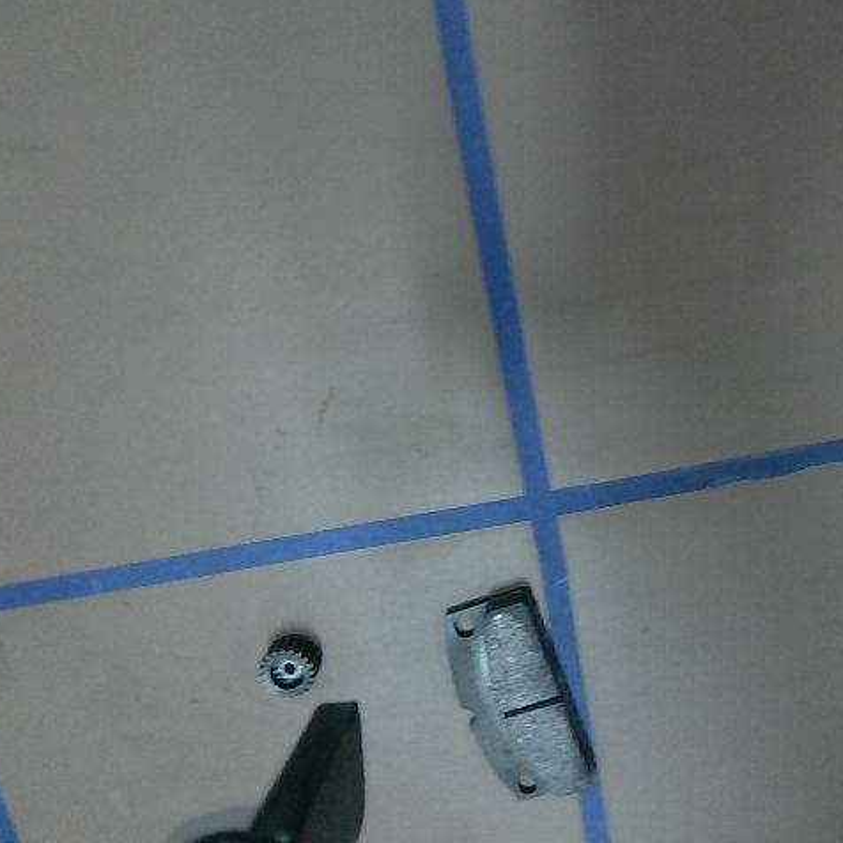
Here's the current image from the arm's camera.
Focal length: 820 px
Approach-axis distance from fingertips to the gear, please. 14.6 cm
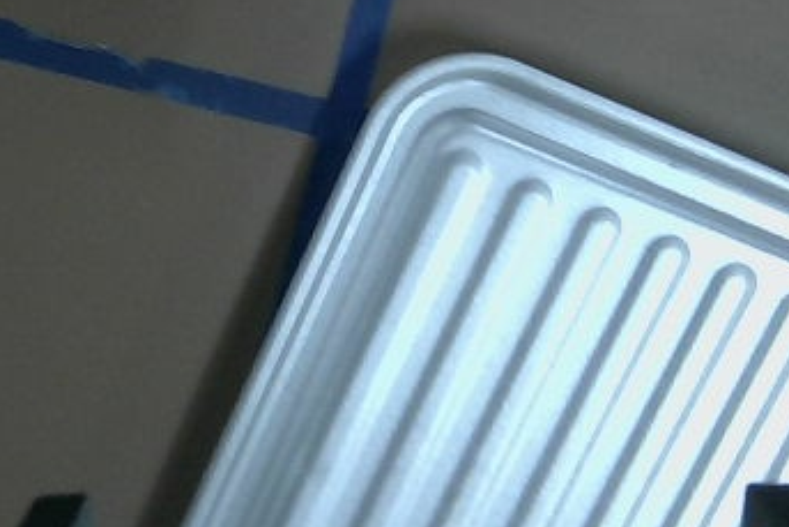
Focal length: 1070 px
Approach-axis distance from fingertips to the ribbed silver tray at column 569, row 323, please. 12.5 cm
